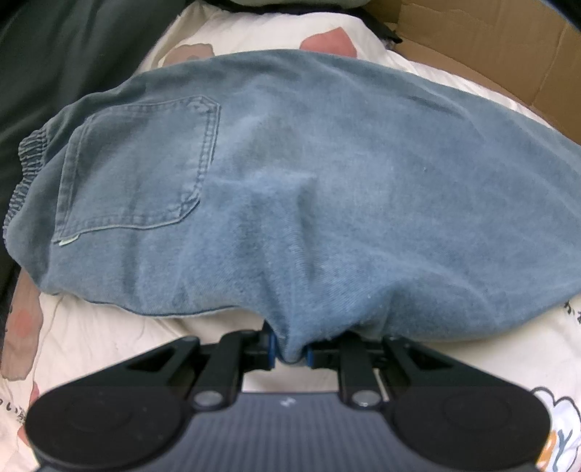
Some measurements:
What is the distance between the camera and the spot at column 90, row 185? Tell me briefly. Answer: Depth: 7.2 inches.
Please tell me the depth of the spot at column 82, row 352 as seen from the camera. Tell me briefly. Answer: Close to 6.7 inches.
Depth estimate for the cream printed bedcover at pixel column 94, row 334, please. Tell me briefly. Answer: Approximately 6.9 inches.
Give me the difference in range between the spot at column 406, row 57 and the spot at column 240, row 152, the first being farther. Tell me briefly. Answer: Estimated 4.4 inches.
